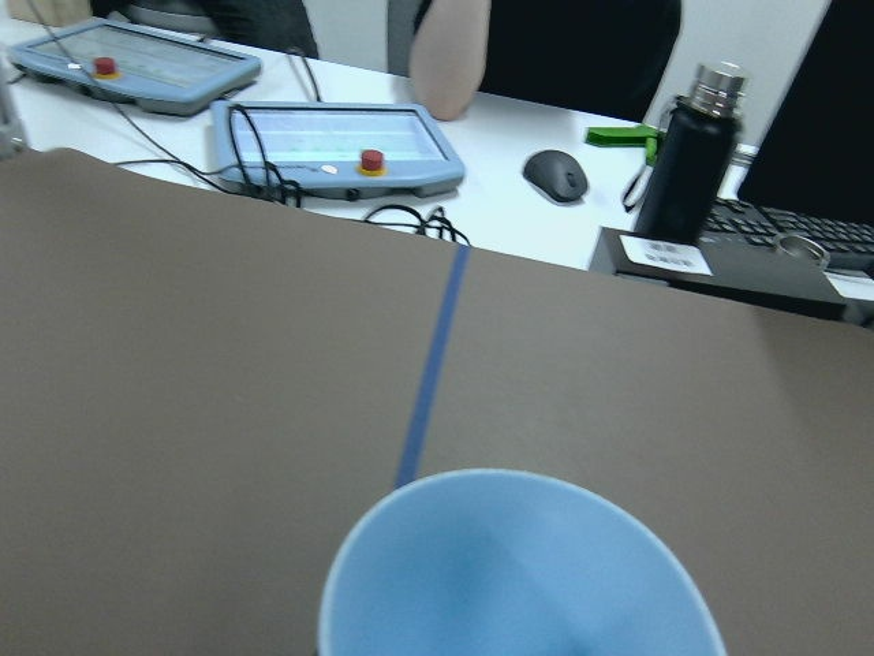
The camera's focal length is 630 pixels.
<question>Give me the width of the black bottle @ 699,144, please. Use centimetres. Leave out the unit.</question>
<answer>6.2</answer>
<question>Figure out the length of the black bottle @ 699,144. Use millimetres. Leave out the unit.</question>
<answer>168</answer>
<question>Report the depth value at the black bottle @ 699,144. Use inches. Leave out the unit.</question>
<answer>22.7</answer>
